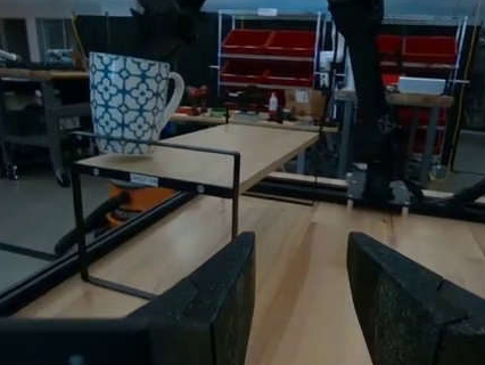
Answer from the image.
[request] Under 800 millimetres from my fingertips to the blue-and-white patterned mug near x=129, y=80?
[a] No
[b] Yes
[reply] b
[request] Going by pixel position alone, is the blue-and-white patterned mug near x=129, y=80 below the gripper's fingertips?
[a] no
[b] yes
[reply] a
